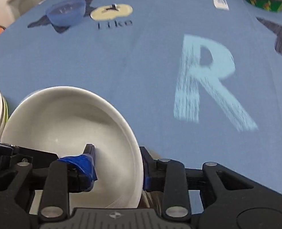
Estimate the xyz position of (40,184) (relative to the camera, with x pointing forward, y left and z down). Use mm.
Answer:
(80, 42, 30)

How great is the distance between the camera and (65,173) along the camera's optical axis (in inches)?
3.03

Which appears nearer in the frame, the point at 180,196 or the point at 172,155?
the point at 180,196

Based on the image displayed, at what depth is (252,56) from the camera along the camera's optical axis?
1.115ft

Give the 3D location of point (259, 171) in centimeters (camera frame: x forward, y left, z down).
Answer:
(21.2, -13.7, 6.6)

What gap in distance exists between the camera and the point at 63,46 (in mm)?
393

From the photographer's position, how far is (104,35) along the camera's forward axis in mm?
404

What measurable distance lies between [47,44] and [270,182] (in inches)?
18.12

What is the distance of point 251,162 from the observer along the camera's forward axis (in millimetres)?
219

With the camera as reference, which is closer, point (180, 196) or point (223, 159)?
point (180, 196)

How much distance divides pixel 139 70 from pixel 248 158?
204mm

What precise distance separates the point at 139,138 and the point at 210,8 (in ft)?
1.33

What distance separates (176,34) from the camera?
393mm

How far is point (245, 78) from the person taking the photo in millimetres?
305

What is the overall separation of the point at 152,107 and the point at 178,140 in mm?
60

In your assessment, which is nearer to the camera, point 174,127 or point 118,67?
point 174,127

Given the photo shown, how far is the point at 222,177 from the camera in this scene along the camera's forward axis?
83mm

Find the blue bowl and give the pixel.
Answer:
[65,11]
